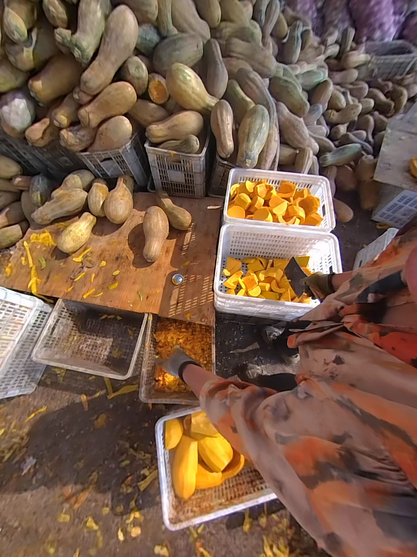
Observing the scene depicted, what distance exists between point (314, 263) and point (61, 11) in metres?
1.556

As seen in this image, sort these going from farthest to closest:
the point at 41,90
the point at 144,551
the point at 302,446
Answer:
1. the point at 41,90
2. the point at 144,551
3. the point at 302,446

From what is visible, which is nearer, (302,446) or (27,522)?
(302,446)

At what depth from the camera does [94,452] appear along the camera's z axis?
104.8cm

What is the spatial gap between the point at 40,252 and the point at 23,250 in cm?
10.9

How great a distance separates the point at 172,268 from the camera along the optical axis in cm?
114.5

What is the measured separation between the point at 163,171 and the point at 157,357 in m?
1.089

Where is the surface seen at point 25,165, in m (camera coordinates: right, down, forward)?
(-1.256, -0.778, 1.372)

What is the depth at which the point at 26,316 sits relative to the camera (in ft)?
3.345

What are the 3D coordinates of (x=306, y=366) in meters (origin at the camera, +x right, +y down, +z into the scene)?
(0.151, 0.136, 0.308)

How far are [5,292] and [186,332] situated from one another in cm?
85.6

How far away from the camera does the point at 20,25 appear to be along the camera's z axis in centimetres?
82.5

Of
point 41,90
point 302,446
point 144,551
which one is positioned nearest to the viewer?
point 302,446

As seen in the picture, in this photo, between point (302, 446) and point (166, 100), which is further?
point (166, 100)

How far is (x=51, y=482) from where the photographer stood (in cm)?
100.1

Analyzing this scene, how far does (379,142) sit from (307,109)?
3.048 ft

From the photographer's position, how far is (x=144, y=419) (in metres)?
1.099

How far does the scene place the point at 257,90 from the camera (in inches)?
48.00

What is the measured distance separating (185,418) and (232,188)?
1.220m

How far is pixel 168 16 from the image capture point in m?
1.008

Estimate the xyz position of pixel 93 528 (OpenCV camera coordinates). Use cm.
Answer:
(-54.2, 118.1, 94.2)

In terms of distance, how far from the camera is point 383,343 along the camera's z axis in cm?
18.1
